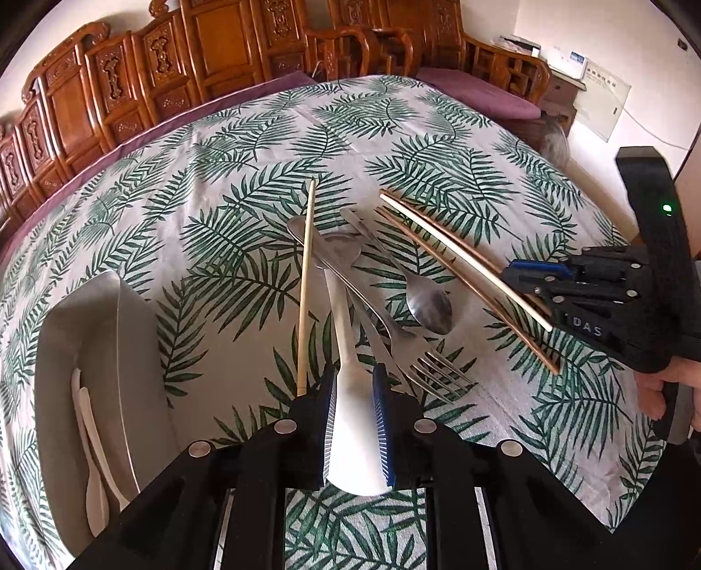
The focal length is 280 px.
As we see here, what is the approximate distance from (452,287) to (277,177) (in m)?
0.22

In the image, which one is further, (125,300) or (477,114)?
(477,114)

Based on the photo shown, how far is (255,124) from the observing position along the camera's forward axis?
386 millimetres

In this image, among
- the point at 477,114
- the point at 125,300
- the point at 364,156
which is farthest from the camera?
the point at 477,114

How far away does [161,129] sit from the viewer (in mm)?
732

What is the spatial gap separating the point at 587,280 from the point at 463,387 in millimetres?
131

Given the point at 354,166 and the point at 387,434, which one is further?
the point at 354,166

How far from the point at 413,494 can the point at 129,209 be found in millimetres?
437

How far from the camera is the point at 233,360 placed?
17.8 centimetres

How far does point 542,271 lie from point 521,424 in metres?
0.11

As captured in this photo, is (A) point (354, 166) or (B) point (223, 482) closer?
(B) point (223, 482)

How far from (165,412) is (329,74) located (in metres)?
1.03

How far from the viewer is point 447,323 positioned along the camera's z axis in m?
0.19

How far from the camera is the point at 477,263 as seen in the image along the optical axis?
8.54 inches

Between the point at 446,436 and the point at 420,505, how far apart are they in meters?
0.10

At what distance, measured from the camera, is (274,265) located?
0.731 feet

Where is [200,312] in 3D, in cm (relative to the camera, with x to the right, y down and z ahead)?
(-11.9, 2.0, 19.9)

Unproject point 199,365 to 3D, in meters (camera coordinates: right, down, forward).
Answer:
(-0.108, 0.056, 0.175)

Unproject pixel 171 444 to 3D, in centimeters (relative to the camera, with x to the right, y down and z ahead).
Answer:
(-11.9, 10.2, 13.5)

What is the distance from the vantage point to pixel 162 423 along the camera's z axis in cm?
13.8

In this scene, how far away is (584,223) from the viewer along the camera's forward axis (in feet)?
0.86

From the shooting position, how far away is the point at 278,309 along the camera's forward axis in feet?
0.66

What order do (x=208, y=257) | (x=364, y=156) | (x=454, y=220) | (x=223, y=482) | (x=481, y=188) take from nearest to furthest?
(x=223, y=482) < (x=208, y=257) < (x=454, y=220) < (x=481, y=188) < (x=364, y=156)
